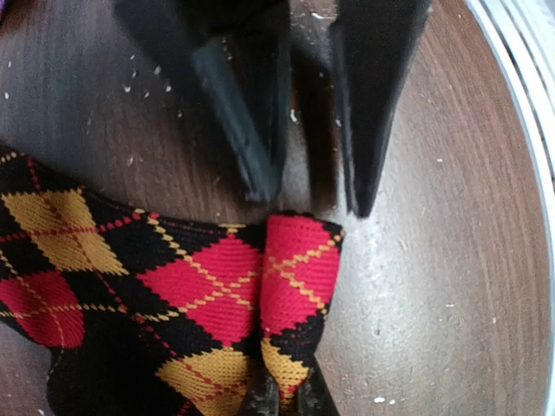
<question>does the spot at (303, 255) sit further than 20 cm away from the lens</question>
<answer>no</answer>
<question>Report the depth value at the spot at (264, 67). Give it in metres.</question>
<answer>0.093 m</answer>
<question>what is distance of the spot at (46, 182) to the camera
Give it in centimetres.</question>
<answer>9.1 cm</answer>
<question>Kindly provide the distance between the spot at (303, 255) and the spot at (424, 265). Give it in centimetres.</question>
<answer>6.3 cm</answer>
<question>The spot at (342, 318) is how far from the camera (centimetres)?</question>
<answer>10.6 cm</answer>
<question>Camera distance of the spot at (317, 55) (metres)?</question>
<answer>0.112 m</answer>
